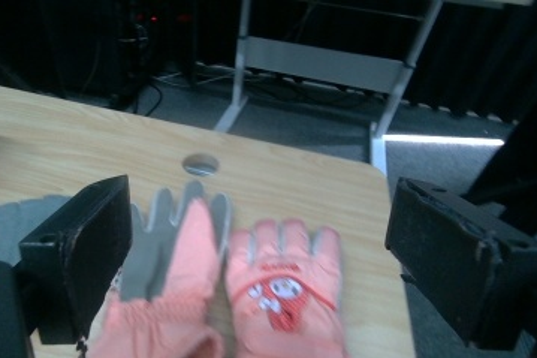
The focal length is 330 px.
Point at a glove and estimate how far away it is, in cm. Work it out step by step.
Location: (283, 280)
Endpoints: (228, 295), (340, 286)
Span in pixels = √((340 − 228)² + (295 − 286)²) = 112 px
Physical span ≈ 9.1 cm
Depth = focal length × physical span / span in pixels = 330 × 9.1 / 112 = 26.8 cm
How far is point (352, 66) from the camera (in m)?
1.461
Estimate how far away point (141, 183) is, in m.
0.404
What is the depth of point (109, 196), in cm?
8.0
